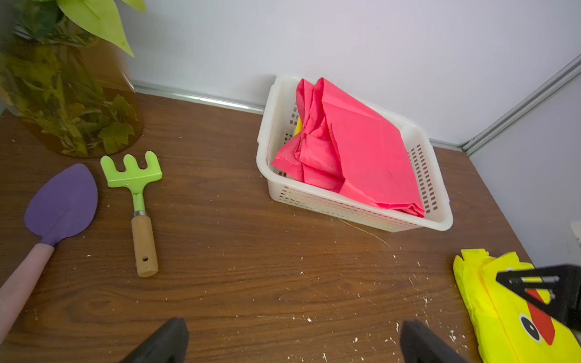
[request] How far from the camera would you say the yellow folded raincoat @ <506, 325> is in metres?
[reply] About 0.371 m
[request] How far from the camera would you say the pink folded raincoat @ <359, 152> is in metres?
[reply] About 0.359 m
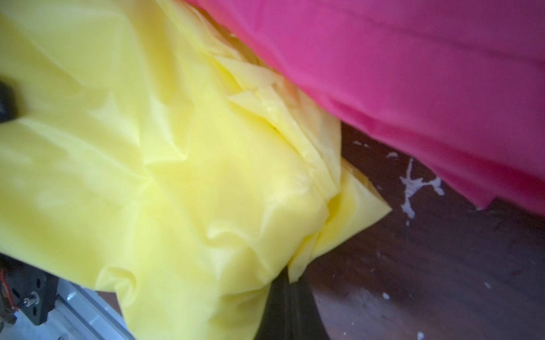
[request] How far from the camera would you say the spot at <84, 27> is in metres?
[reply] About 0.081 m
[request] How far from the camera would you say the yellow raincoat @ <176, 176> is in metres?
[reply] About 0.081 m
